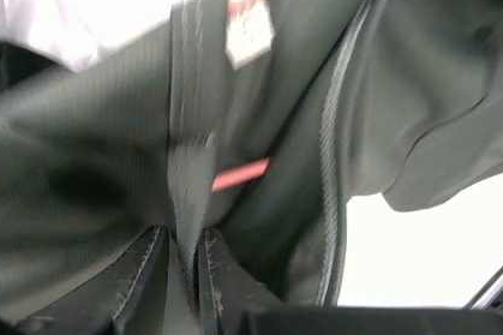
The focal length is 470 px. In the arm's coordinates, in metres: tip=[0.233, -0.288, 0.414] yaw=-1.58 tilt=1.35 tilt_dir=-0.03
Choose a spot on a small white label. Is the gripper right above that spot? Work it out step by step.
Small white label: at (249, 25)
Spot straight below the gripper: (180, 236)
Error right in the picture ≈ 0.017 m
Error up in the picture ≈ 0.050 m
Picture right, in the arm's axes = (cos(yaw), sin(yaw)) = (cos(-1.58), sin(-1.58)) = (-0.009, -1.000)
Picture up, in the arm's axes = (-sin(yaw), cos(yaw)) = (1.000, -0.009)
Move = error right × picture right + error up × picture up = 0.017 × (-0.009, -1.000) + 0.050 × (1.000, -0.009) = (0.050, -0.017) m
Goal = tip + move = (0.233, -0.288) + (0.050, -0.017) = (0.283, -0.305) m
Distance to move = √(0.050² + (-0.017)²) = 0.053 m
Lined up (within 0.02 m)? 0.053 ≥ 0.02, so no
